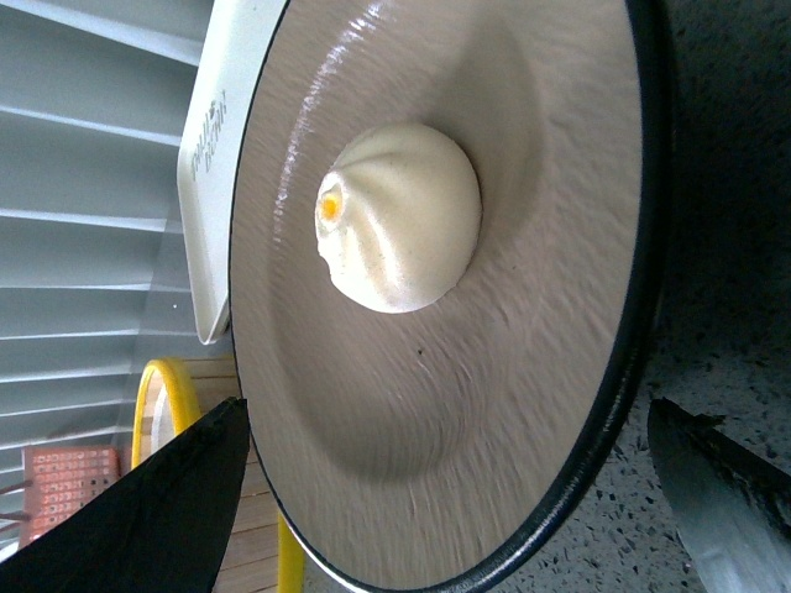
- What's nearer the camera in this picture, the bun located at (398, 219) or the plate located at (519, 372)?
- The plate is closer.
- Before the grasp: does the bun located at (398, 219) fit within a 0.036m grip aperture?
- no
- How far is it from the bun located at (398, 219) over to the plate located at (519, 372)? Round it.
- Around 5cm, point to point.
